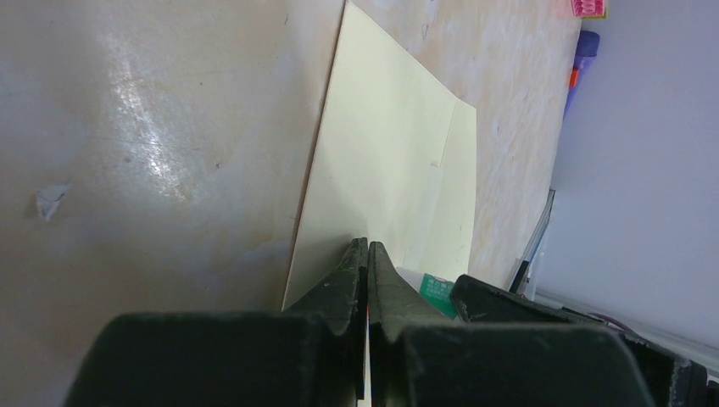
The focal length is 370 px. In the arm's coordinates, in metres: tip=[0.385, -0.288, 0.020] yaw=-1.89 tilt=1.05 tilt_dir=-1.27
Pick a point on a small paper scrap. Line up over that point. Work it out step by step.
Small paper scrap: at (48, 197)
Going straight down, the gripper lands at: (354, 247)
Offset right in the picture ≈ -0.093 m
Offset up in the picture ≈ 0.047 m
Picture right, in the arm's axes = (cos(yaw), sin(yaw)) = (cos(-1.89), sin(-1.89)) = (-0.314, -0.949)
Picture up, in the arm's axes = (-sin(yaw), cos(yaw)) = (0.949, -0.314)
Move = offset right * picture right + offset up * picture up = -0.093 * (-0.314, -0.949) + 0.047 * (0.949, -0.314) = (0.074, 0.073) m
Goal = tip + move = (0.385, -0.288) + (0.074, 0.073) = (0.459, -0.215) m
Distance to move = sqrt(0.074^2 + 0.073^2) = 0.104 m
Lined up before the move (within 0.02 m)? 0.104 >= 0.02, so no
